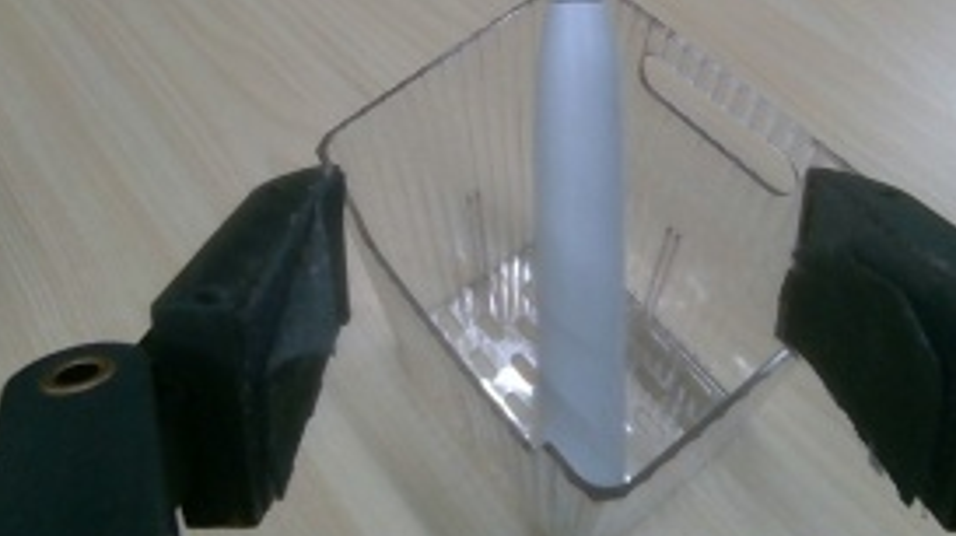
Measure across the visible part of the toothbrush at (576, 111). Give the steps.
True size ≈ 2.1 cm
Endpoints: (536, 112), (617, 111)
Apparent size = √((617 - 536)² + (112 - 111)²) = 81 px
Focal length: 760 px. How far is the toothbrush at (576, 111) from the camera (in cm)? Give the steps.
Depth = focal length · true size / apparent size = 760 · 2.1 / 81 = 19.7 cm
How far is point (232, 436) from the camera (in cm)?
6.8
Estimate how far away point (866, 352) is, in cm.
8.4
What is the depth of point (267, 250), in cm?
7.6
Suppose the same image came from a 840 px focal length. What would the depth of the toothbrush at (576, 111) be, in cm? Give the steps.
Depth = focal length · true size / apparent size = 840 · 2.1 / 81 = 21.8 cm
